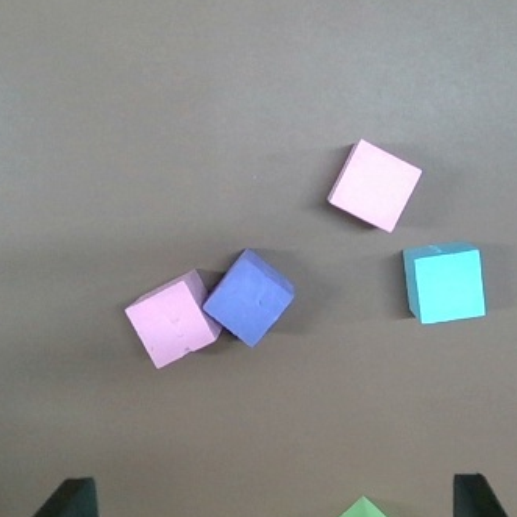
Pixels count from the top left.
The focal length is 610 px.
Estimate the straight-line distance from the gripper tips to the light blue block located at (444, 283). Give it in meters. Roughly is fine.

About 0.39 meters.

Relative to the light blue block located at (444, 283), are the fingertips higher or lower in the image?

Lower.

